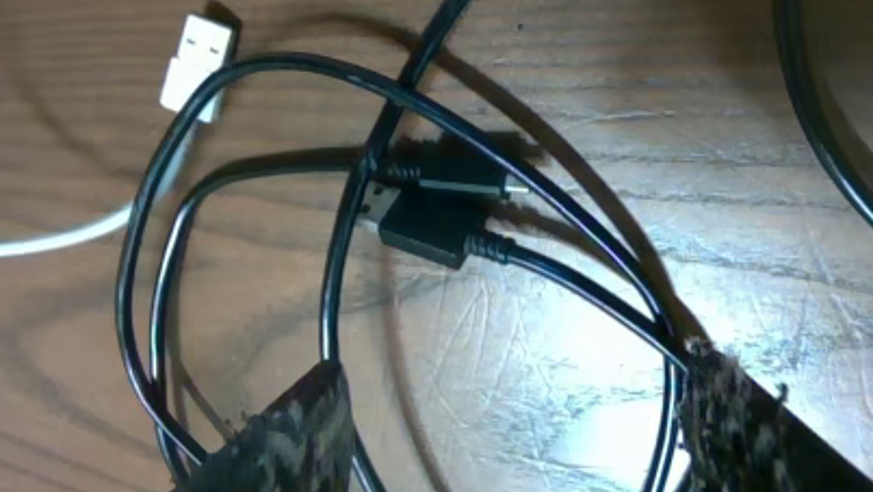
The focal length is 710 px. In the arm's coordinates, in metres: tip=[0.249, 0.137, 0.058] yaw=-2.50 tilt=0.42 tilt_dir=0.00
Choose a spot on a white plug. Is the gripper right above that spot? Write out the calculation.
White plug: pixel (209, 40)
Spot straight below the gripper: (606, 286)
Offset right in the image ~ -0.104 m
Offset up in the image ~ 0.054 m
Image right, in the arm's axes = (cos(yaw), sin(yaw)) = (cos(-2.50), sin(-2.50)) = (-0.801, -0.598)
Image up, in the arm's axes = (-sin(yaw), cos(yaw)) = (0.598, -0.801)
Move = offset right * image right + offset up * image up = -0.104 * (-0.801, -0.598) + 0.054 * (0.598, -0.801) = (0.116, 0.019) m
New position = tip + move = (0.249, 0.137) + (0.116, 0.019) = (0.365, 0.156) m
Length of the move = sqrt(0.116**2 + 0.019**2) = 0.118 m
Lined up (within 0.02 m)? 0.118 >= 0.02, so no
